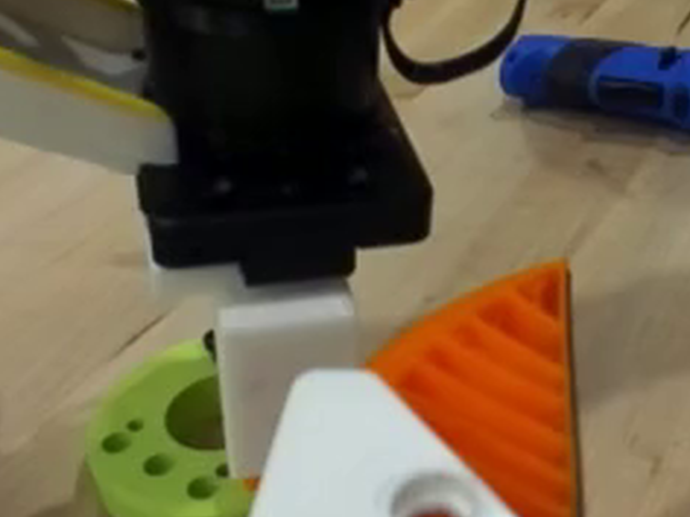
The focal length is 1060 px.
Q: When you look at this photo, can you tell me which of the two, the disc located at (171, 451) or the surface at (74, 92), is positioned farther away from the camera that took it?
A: disc located at (171, 451)
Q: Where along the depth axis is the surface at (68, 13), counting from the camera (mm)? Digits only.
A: 280
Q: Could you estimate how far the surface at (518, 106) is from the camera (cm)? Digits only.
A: 57.2
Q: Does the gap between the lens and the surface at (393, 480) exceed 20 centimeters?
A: nope
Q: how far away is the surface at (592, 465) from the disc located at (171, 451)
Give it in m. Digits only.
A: 0.140
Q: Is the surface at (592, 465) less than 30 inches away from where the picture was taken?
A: yep
